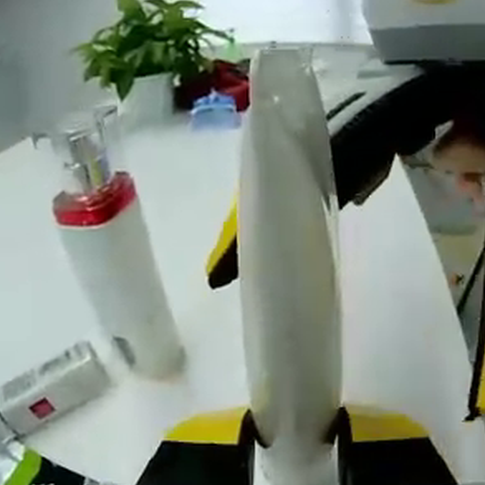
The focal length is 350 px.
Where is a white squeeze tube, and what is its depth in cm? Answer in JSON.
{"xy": [288, 206], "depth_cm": 7.0}
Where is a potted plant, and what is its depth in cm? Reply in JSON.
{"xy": [156, 45], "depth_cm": 65.8}
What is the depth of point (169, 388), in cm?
20.9
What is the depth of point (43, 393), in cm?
16.8
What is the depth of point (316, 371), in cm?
8.6
